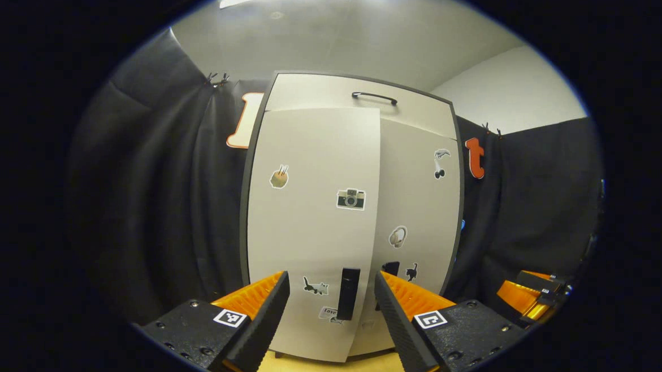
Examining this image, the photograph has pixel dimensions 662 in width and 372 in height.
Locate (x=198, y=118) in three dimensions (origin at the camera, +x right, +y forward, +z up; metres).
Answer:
(-0.595, 0.596, 0.354)

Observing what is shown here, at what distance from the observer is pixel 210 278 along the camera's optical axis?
575mm

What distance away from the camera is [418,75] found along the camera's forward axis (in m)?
1.372

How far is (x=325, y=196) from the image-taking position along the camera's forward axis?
28.4cm

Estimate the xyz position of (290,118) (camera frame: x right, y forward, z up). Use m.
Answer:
(-0.081, 0.336, 0.156)

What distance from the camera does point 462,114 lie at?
1067mm

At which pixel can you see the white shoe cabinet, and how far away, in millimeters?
(357,101), 400 millimeters

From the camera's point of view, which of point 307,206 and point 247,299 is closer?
point 247,299

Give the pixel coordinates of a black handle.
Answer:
[348, 293]

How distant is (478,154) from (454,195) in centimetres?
70.1

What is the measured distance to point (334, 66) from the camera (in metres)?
1.308

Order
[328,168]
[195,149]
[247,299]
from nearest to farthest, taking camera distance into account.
[247,299] → [328,168] → [195,149]

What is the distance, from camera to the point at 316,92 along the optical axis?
393mm

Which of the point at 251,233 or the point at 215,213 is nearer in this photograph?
the point at 251,233

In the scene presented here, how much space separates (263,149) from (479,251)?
47.07 inches

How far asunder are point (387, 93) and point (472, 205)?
2.546ft

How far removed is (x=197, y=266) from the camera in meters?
0.547

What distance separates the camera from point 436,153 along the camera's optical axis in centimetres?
35.3

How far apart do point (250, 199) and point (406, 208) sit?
0.309 metres
